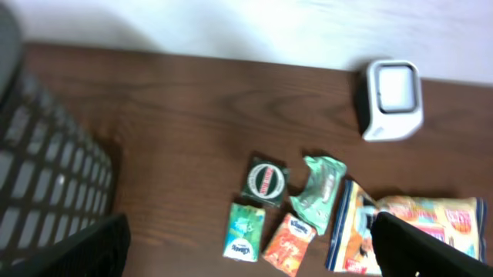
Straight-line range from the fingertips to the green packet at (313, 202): 29 centimeters.
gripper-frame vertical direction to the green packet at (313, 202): Down.
